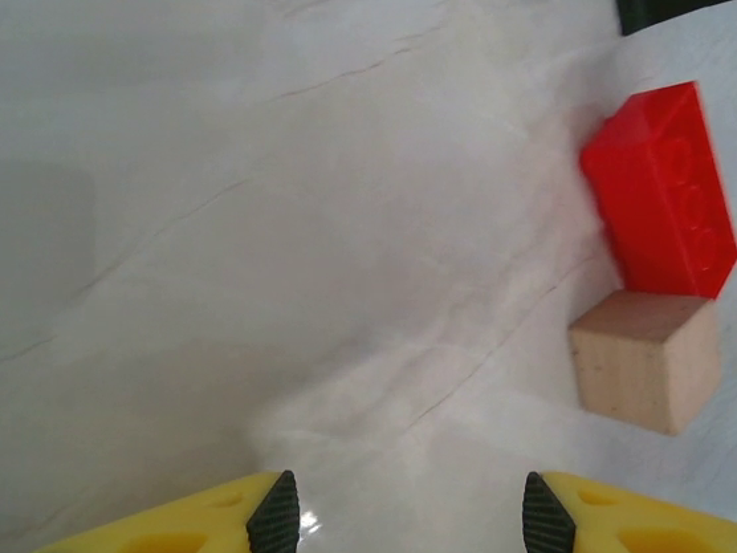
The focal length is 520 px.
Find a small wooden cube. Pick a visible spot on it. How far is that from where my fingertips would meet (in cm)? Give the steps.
Where the fingertips would meet: at (410, 498), depth ≈ 9.3 cm
Small wooden cube: at (646, 360), depth ≈ 14.0 cm
Ahead = object depth - fingertip depth = 14.0 - 9.3 = 4.7 cm
Right of the fingertips ≈ 6.4 cm
Down from the fingertips ≈ -1.9 cm
Straight-line distance = sqrt(ahead^2 + right^2 + down^2) = sqrt(4.7^2 + 6.4^2 + (-1.9)^2) = 8.2 cm
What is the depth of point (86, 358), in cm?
8.0
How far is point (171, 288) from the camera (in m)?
0.087
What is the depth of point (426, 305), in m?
0.121
